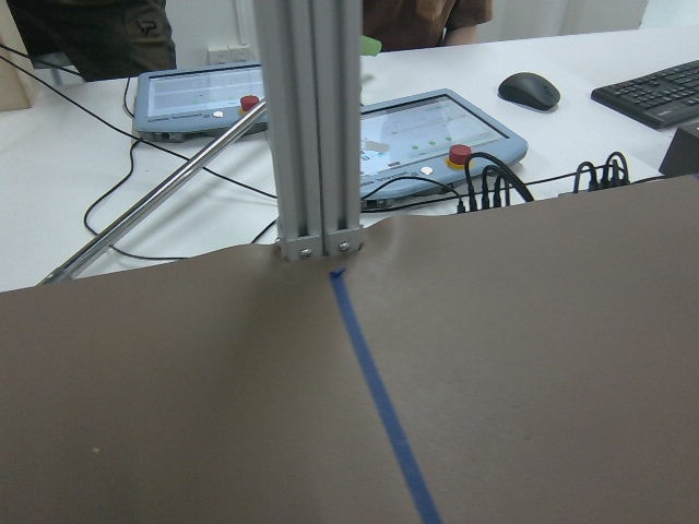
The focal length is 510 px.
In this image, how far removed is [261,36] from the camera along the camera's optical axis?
30.5 cm

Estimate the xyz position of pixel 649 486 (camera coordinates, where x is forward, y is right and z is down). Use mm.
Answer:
(278, 165, 123)

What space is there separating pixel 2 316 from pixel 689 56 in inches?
49.72

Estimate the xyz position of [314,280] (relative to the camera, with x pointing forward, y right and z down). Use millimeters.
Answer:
(396, -28, 12)

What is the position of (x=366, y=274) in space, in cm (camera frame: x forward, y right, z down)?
(40.1, 1.3, 0.8)

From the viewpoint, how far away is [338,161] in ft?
1.209

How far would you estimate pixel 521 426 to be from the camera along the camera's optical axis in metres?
0.305

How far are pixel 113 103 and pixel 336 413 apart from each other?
0.783 m

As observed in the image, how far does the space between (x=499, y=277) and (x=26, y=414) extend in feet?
1.110

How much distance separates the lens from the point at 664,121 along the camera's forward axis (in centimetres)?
78.7

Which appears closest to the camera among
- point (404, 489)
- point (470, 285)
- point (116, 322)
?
point (404, 489)

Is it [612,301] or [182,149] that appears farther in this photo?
[182,149]

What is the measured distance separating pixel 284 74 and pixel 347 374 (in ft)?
0.643

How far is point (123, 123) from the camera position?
81.8 cm

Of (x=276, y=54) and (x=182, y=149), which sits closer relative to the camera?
(x=276, y=54)

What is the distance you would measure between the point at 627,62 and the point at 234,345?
102.8cm

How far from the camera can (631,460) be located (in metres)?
0.289

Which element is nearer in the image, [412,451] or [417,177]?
[412,451]

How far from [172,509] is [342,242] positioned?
22.3cm

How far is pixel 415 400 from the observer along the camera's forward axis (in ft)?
1.043

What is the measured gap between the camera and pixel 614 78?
95.3cm

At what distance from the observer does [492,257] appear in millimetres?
418

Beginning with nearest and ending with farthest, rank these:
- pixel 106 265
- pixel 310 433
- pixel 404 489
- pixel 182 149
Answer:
pixel 404 489 → pixel 310 433 → pixel 106 265 → pixel 182 149
